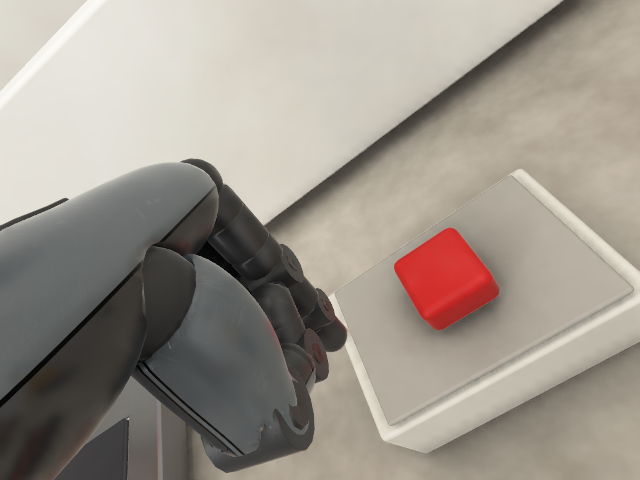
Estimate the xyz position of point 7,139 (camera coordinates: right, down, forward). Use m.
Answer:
(-0.278, -0.089, 0.358)

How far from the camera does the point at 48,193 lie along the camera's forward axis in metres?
0.40

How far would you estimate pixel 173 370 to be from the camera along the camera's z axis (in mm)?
83

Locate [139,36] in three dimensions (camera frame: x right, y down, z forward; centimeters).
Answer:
(-15.0, -16.9, 33.4)

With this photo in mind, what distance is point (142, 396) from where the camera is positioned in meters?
0.46

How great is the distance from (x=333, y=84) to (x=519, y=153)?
19.7 cm

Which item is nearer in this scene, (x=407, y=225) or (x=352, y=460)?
(x=352, y=460)

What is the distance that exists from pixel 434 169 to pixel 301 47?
18.7 centimetres

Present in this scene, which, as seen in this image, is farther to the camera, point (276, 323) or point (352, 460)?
point (352, 460)

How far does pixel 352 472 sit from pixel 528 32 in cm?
49.6

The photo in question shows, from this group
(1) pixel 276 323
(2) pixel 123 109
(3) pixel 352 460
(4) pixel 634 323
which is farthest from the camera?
(2) pixel 123 109

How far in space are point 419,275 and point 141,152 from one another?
1.001 ft

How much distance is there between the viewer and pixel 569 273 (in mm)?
237

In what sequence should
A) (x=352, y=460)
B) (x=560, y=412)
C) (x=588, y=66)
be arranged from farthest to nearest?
(x=588, y=66) > (x=352, y=460) > (x=560, y=412)

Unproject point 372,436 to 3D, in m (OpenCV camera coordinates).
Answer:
(0.044, 0.165, 0.338)

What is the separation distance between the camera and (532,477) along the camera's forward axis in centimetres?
26.8

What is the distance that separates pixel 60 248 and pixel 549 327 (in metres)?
0.24

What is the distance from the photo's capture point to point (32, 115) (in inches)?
13.80

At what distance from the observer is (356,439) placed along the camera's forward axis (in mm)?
344

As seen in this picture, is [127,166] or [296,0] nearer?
[296,0]

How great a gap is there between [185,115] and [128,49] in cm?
7.2

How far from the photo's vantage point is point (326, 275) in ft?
1.48

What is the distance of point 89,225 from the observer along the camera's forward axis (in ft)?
0.25
